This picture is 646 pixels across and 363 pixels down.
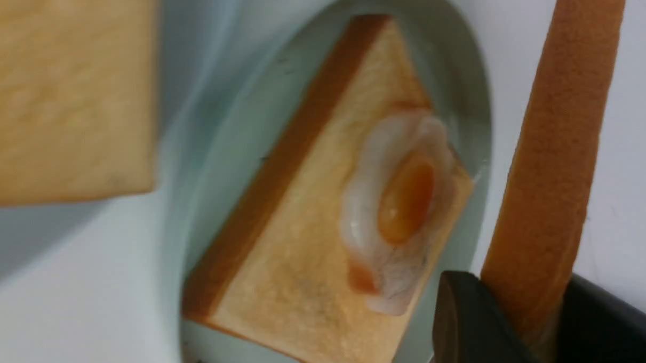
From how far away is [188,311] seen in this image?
13.9 cm

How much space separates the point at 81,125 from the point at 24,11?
1.9cm

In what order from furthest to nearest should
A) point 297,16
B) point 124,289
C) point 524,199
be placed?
point 297,16
point 124,289
point 524,199

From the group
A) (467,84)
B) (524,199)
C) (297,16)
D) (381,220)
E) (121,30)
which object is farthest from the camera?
(467,84)

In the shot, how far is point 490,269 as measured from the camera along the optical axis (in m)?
0.109

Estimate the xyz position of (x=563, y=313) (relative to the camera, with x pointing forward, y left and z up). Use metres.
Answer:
(0.101, -0.050, -0.027)

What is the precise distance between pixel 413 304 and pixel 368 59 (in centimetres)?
11.3

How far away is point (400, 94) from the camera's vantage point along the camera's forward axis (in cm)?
18.3

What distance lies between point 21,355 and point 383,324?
136 millimetres

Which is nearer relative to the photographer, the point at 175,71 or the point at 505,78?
the point at 175,71

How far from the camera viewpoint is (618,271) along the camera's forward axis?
0.609m

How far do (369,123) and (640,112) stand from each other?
0.320 metres

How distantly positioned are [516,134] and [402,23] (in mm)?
185

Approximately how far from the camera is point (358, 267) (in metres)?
0.180

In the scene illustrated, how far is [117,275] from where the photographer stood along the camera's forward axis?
0.130 m

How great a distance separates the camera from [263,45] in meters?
0.149

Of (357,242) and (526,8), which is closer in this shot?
(357,242)

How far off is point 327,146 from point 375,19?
50mm

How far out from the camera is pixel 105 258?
0.416ft

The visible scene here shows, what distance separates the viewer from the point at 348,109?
0.533 ft

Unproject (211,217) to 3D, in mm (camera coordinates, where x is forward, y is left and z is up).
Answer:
(148, 34, -11)

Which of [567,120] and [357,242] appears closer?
[567,120]

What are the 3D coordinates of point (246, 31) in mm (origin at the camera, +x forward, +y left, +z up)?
(145, 23, 45)
